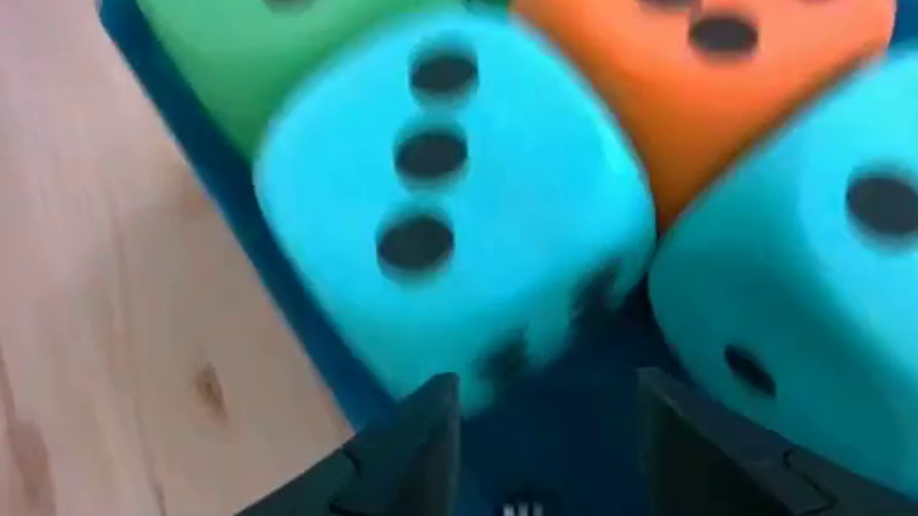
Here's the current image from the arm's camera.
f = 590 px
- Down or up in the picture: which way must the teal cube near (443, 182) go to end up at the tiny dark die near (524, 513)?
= down
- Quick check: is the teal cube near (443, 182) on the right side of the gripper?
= no
